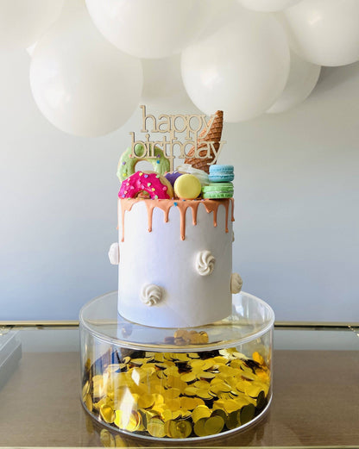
Measured end to end, the cake with white frosting near column 176, row 240 is approximately 34.8cm.
The length of the clear acrylic cake stand is about 30.5cm.
From the image, the width of the cake with white frosting near column 176, row 240 is estimated at 17.9cm.
In camera coordinates, the gold cake topper has a depth of 119.2cm.
The distance from the camera to the clear acrylic cake stand comes out to 108.6cm.
The span of the gold cake topper along its longest direction is 16.2cm.
